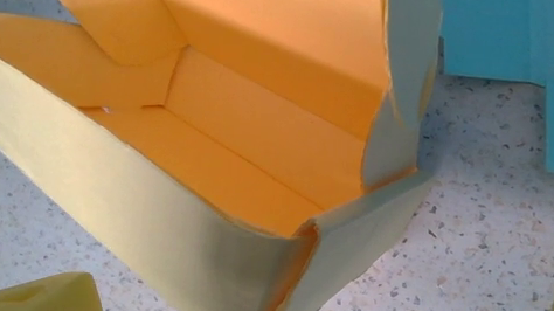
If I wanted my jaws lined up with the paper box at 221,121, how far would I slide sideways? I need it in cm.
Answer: 5.0 to the left
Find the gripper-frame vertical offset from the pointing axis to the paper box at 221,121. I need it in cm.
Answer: 2.6 down
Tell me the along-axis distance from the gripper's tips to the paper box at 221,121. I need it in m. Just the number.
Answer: 0.136
